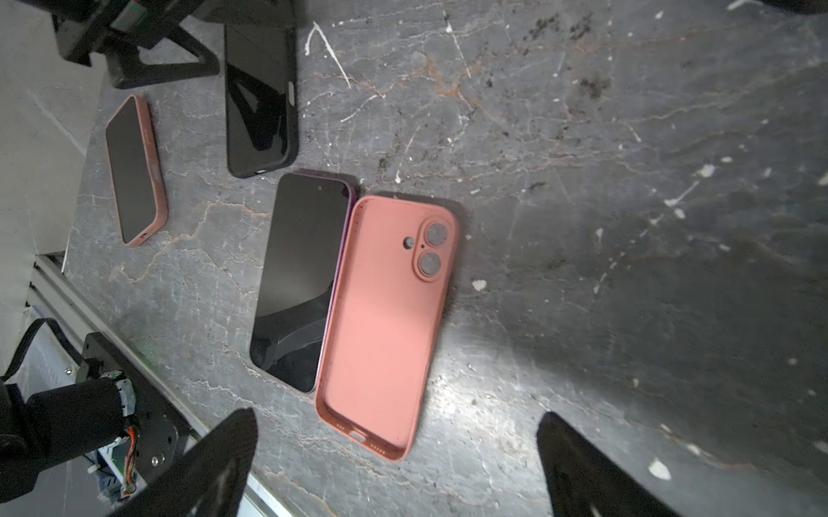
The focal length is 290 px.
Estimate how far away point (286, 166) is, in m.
0.239
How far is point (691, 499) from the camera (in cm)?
12.9
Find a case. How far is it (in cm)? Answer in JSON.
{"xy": [385, 313], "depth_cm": 19.2}
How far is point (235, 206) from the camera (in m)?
0.262
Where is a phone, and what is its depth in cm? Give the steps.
Pixel: (300, 277)
Edge pixels: (274, 375), (323, 172)
Span in the image = √((323 - 274)² + (375 - 172)²) = 209 px
True span ≈ 14.9 cm
Distance = focal length · true span / span in the image = 290 · 14.9 / 209 = 20.7 cm
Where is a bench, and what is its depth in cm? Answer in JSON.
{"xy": [582, 179], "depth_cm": 15.2}
